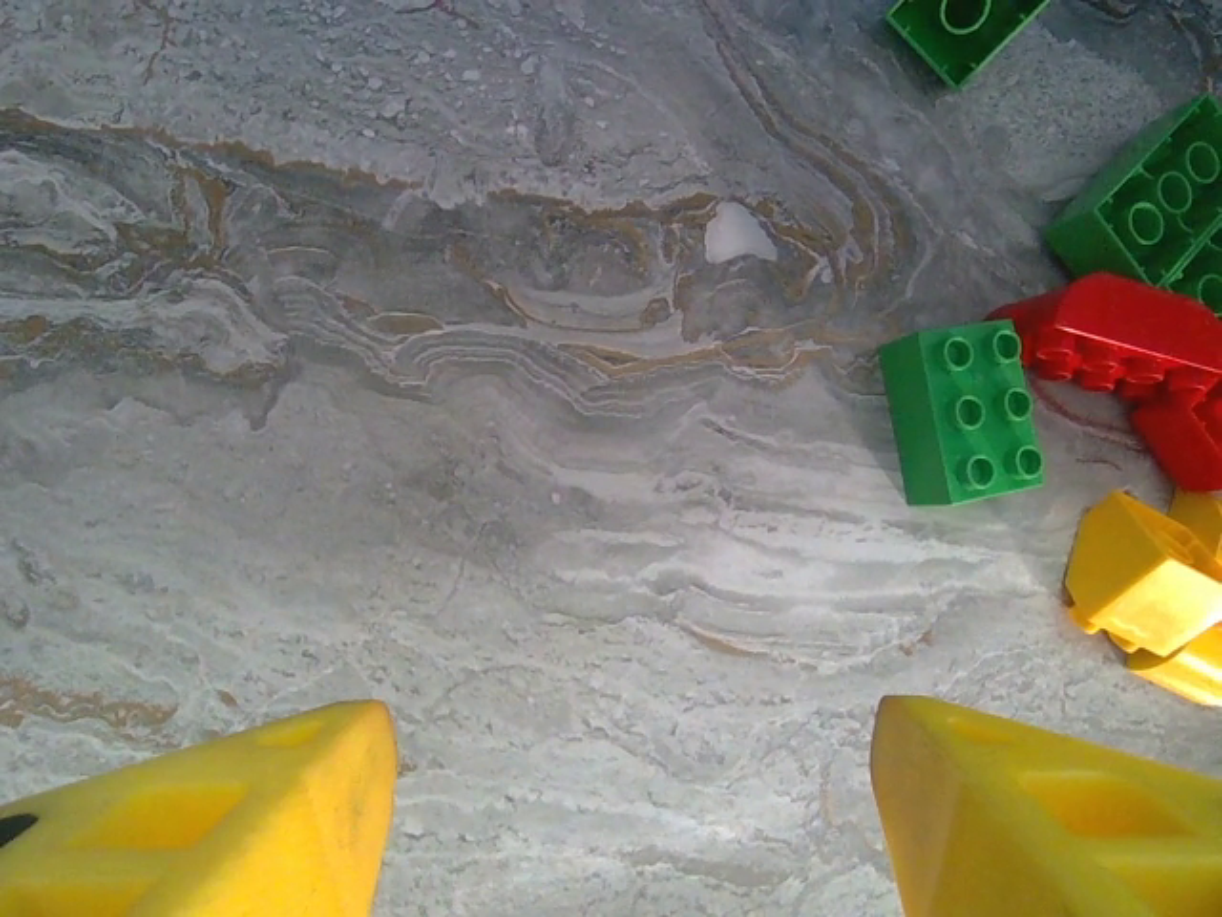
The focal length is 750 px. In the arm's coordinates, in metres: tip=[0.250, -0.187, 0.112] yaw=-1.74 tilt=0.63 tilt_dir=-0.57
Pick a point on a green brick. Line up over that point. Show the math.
Green brick: pixel (965, 411)
Spot straight below the gripper: (523, 647)
Offset right in the picture: about 0.115 m
Offset up in the picture: about 0.061 m
Picture right, in the arm's axes = (cos(yaw), sin(yaw)) = (cos(-1.74), sin(-1.74)) = (-0.168, -0.986)
Picture up, in the arm's axes = (-sin(yaw), cos(yaw)) = (0.986, -0.168)
Move = offset right * picture right + offset up * picture up = 0.115 * (-0.168, -0.986) + 0.061 * (0.986, -0.168) = (0.041, -0.124) m
Target = tip + move = (0.250, -0.187) + (0.041, -0.124) = (0.291, -0.311) m
Length of the move = sqrt(0.041^2 + (-0.124)^2) = 0.131 m
Lined up before the move (within 0.02 m)? 0.131 >= 0.02, so no
